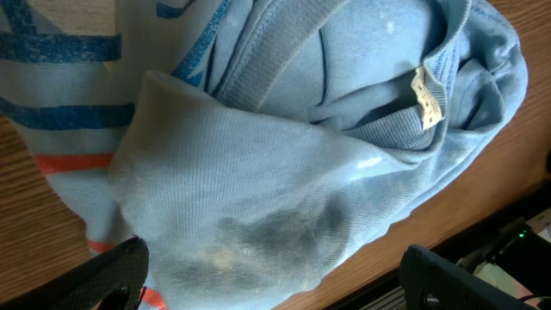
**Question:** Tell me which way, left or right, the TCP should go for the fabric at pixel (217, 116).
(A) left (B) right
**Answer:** (A) left

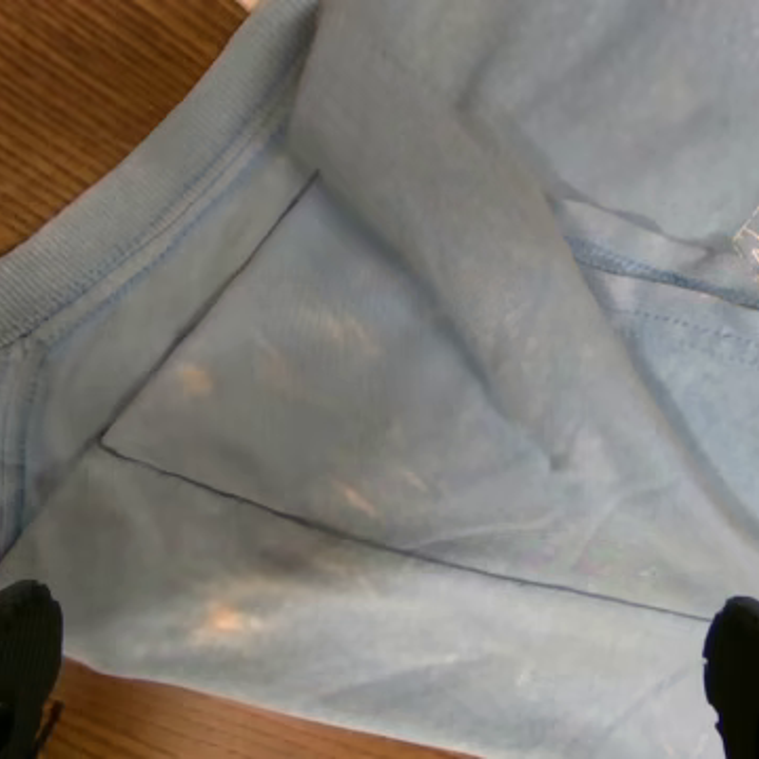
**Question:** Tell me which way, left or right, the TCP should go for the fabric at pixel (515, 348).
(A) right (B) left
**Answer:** (A) right

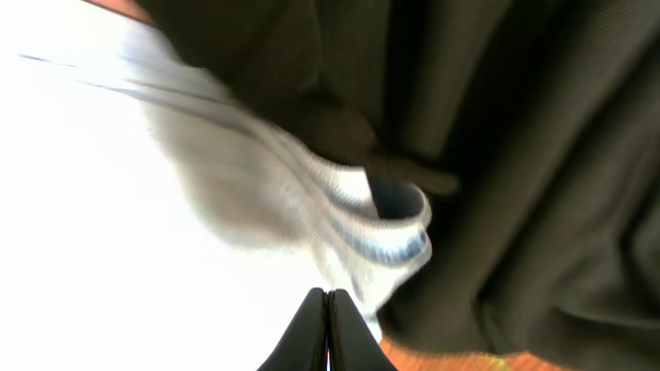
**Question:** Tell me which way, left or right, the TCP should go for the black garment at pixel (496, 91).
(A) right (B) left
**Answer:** (A) right

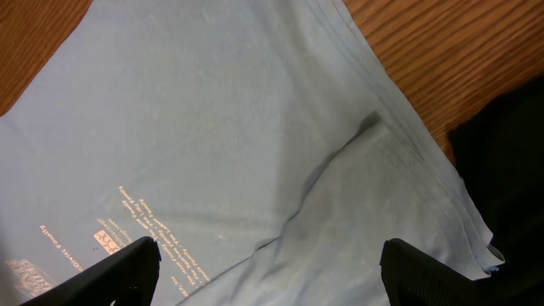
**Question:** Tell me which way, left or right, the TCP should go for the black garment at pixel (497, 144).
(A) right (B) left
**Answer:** (A) right

